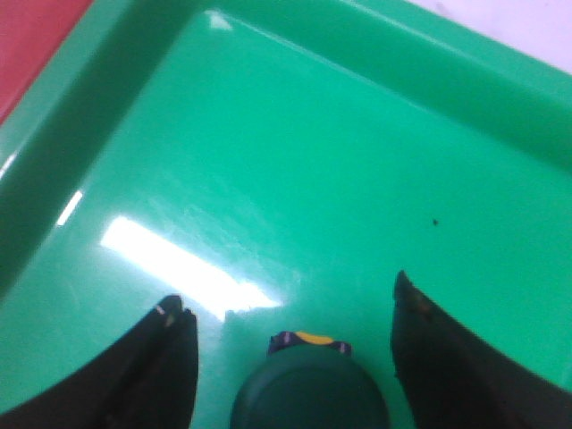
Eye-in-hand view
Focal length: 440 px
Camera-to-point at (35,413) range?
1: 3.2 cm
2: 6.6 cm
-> 2
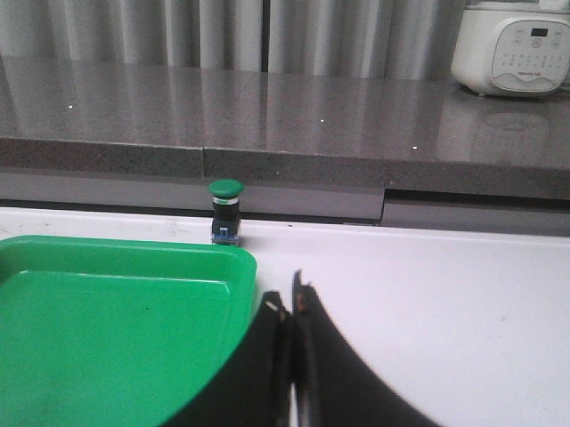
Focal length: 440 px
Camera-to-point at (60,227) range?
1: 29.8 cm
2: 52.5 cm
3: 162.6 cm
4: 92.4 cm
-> 2
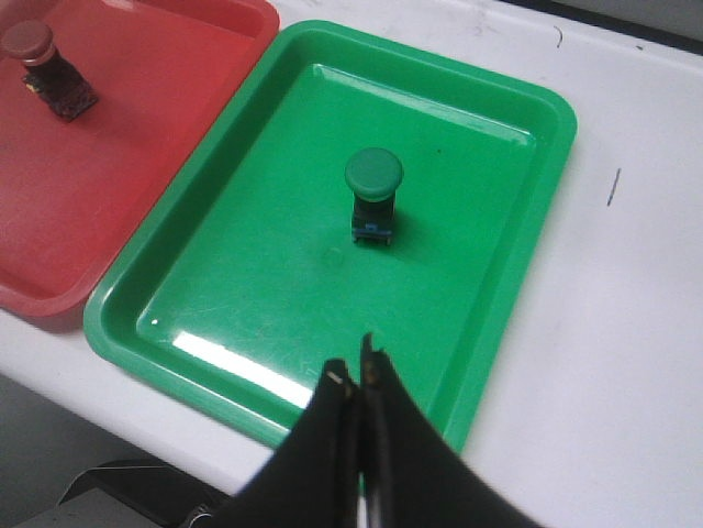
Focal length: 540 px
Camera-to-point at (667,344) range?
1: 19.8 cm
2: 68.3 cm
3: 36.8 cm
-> 3
